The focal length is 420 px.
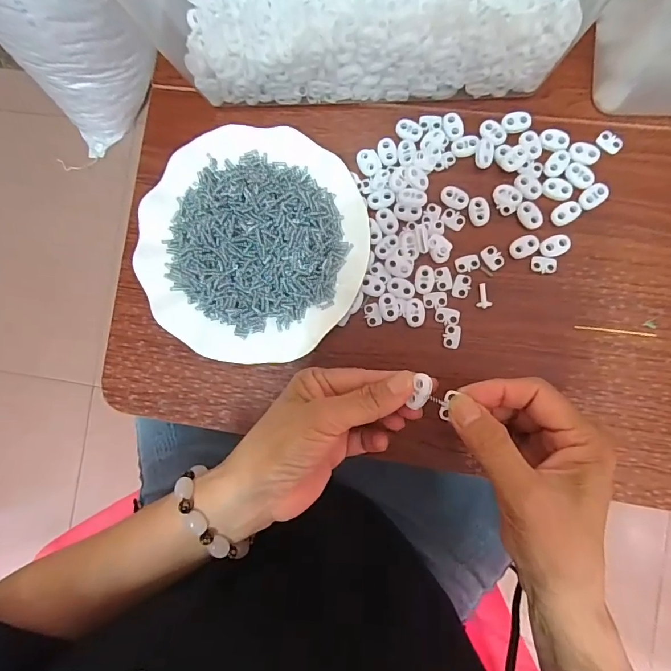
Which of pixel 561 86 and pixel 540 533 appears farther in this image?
pixel 561 86

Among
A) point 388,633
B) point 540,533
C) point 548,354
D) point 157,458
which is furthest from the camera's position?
point 157,458

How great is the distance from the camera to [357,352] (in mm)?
342

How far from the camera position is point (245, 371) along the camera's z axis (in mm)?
352

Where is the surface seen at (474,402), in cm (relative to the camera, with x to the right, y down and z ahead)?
(8.0, 3.9, 23.9)

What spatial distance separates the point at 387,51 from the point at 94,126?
2.872 ft

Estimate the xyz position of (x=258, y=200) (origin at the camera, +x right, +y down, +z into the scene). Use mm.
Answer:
(-60, -105, 325)

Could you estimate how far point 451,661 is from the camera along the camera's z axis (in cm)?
35.4

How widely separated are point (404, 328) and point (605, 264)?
0.163 metres

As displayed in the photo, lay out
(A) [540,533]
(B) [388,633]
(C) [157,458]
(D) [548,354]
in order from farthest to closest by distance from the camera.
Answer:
(C) [157,458]
(B) [388,633]
(D) [548,354]
(A) [540,533]

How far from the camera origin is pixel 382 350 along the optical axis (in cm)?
34.0

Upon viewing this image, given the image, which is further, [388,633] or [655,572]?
[655,572]

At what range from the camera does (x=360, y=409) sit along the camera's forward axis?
243 millimetres

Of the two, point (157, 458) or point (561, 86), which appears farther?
point (157, 458)

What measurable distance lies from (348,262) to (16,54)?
884 millimetres

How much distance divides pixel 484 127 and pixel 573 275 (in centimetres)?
13.7

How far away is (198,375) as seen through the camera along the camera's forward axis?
35.9 cm

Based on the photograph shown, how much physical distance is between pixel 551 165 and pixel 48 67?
0.926m

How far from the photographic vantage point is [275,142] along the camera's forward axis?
1.115 feet

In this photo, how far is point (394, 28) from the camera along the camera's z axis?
274 mm

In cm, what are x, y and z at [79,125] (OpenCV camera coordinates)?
(-56.2, -46.2, 91.6)

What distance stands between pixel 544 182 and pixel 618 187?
0.056 m

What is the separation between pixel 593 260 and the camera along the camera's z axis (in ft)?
1.068
